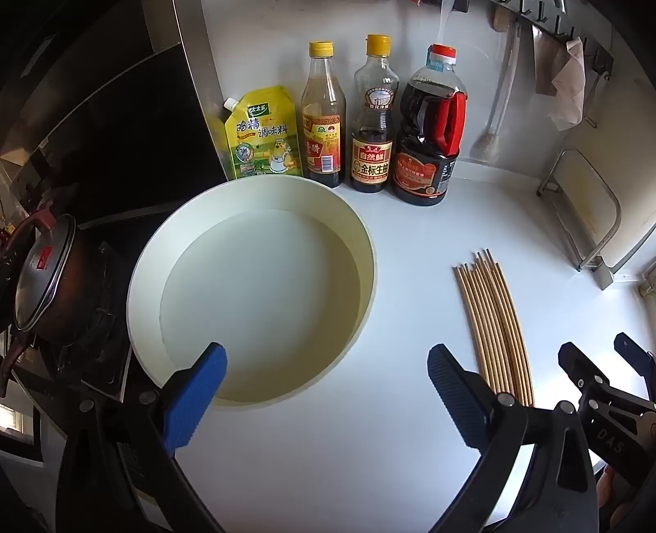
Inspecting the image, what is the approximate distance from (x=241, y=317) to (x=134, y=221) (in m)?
0.389

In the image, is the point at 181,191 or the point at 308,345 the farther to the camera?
the point at 181,191

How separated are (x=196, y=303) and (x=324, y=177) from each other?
27.4 centimetres

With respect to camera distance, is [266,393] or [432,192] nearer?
[266,393]

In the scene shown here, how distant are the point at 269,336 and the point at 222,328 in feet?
0.192

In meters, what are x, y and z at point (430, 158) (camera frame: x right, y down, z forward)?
(0.145, -0.163, 0.306)

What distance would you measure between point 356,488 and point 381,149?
42.8cm

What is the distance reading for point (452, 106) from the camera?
238 millimetres

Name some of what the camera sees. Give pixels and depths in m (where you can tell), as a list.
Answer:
- yellow pouch (262, 133): 0.368 m
- white bowl (143, 279): 0.255 m
- chopsticks (494, 324): 0.270 m
- dark pot (45, 279)

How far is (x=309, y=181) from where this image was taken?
300 millimetres

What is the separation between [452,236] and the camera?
1.153 feet

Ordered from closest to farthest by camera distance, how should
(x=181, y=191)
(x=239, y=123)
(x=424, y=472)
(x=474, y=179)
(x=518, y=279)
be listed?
(x=424, y=472) < (x=518, y=279) < (x=239, y=123) < (x=181, y=191) < (x=474, y=179)

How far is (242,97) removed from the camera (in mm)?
324

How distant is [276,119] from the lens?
35.0cm

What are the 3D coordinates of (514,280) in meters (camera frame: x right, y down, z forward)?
(0.284, 0.009, 0.306)

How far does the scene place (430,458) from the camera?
198mm

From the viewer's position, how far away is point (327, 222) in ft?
1.081

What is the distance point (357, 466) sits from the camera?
0.657ft
